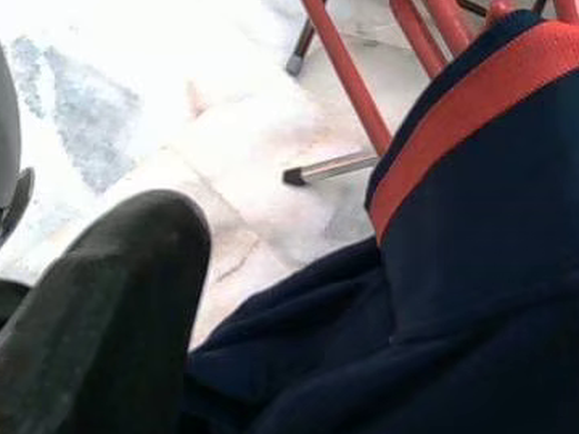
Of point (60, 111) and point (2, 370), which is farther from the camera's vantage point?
point (60, 111)

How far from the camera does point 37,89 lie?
942 mm

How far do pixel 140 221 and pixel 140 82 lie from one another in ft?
3.10

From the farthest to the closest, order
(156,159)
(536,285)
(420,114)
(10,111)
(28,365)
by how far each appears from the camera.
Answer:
(156,159) → (10,111) → (420,114) → (536,285) → (28,365)

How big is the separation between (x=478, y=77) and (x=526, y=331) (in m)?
0.06

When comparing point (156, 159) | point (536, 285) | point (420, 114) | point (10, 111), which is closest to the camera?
point (536, 285)

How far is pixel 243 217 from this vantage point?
3.056 feet

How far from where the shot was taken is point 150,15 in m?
1.04

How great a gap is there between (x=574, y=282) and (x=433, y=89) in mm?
64

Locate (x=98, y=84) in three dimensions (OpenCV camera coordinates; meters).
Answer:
(-0.271, -0.190, 0.971)

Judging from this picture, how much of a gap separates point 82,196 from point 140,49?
0.26m

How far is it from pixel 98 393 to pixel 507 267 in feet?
0.33

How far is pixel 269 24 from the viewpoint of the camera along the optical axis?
1.12 meters

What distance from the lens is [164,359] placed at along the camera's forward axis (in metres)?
0.08

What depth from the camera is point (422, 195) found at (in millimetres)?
161

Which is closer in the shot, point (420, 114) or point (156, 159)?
point (420, 114)

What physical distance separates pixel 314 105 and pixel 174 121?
233mm

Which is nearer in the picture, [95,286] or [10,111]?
[95,286]

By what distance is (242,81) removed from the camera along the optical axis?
1044 millimetres

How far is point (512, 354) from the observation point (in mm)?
127

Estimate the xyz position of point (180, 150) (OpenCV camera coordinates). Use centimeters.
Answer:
(-15.0, -9.4, 94.1)

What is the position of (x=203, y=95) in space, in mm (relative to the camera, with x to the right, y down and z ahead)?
(-127, -183, 1006)

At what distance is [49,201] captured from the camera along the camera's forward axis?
34.46 inches
